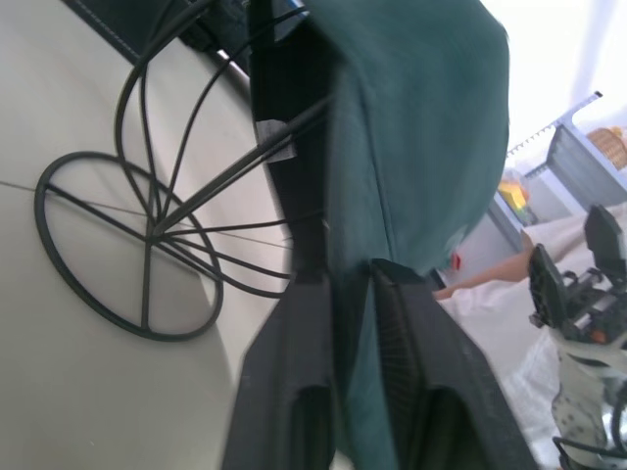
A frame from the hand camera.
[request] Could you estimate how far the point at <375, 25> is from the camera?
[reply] 10.4 cm
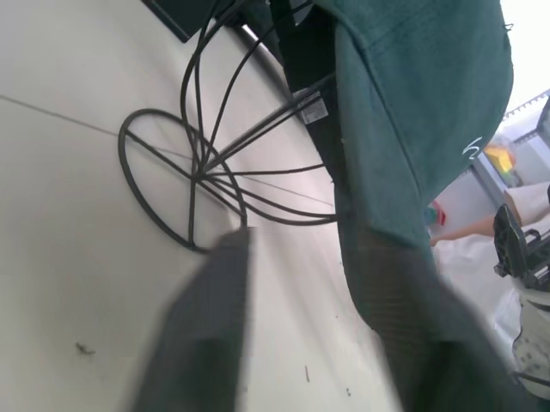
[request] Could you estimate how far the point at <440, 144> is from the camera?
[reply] 16.0 cm
